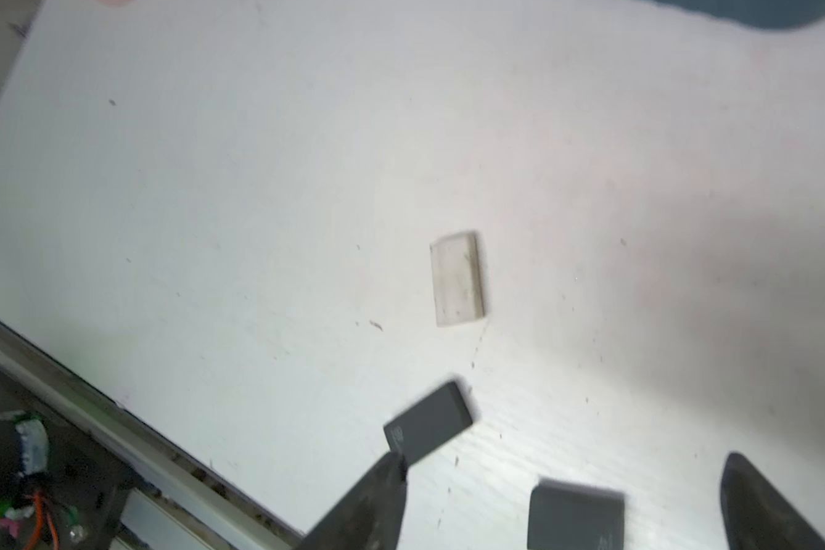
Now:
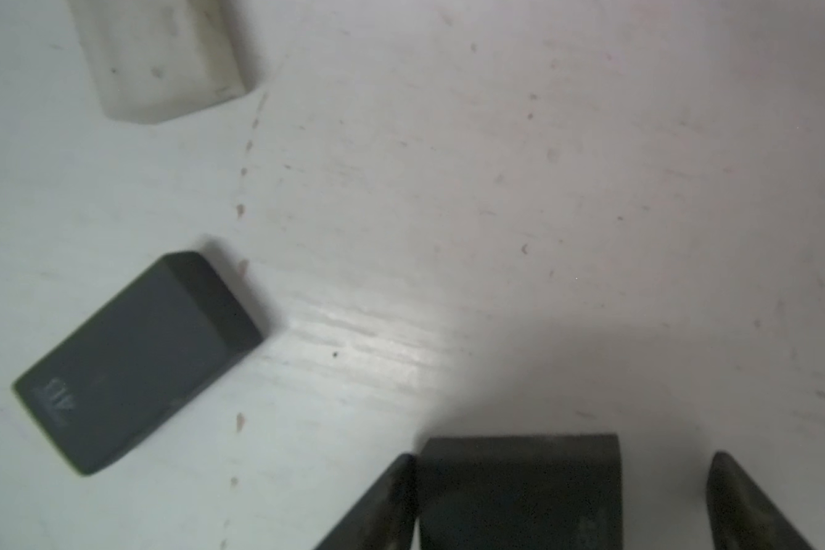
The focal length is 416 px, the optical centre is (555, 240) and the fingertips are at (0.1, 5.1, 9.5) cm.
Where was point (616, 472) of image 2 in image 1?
[622, 513]
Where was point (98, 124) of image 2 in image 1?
[431, 327]
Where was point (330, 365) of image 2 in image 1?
[497, 441]
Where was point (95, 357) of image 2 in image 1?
[414, 420]
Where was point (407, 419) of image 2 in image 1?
[528, 475]
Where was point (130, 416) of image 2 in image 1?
[421, 448]
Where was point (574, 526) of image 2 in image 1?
[597, 540]
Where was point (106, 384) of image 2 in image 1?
[416, 432]
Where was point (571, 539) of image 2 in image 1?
[595, 548]
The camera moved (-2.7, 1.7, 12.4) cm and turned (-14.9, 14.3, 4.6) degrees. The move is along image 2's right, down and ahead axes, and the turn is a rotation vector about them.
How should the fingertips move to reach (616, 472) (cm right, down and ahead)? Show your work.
Same point in image 1: (622, 513)
Lens distortion: small, but non-square pixels can throw off triangulation
Depth by eye ≈ 8.9 cm
Right of the camera ≈ 1.3 cm
Down from the camera ≈ 4.6 cm
From the fingertips = (right, down, depth) - fingertips = (1.3, 4.6, 8.9) - (0.1, 5.1, 9.5) = (1.2, -0.5, -0.6) cm
Between the fingers? yes
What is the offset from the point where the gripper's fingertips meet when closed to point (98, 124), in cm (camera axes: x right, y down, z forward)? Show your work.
Same point in image 1: (431, 327)
Lens distortion: small
Without the rotation = (431, 327) rotated by (14.9, -14.3, -4.6) degrees = (315, 236)
Shift in x = 315 - 98 = 217 px
Pixels from centre = 315 - 555 = -240 px
Depth = (focal length · move right - pixels from centre · move ahead) / shift = (416 · (-2.7) - (-240) · 12.4) / 217 = (-1123.2 - (-2976)) / 217 = 1852.8 / 217 = 8.5 cm
Right of the camera ≈ -9.4 cm
Down from the camera ≈ -2.2 cm
From the fingertips = (right, down, depth) - fingertips = (-9.4, -2.2, 8.5) - (0.1, 5.1, 9.5) = (-9.5, -7.3, -1.0) cm
Between the fingers? no
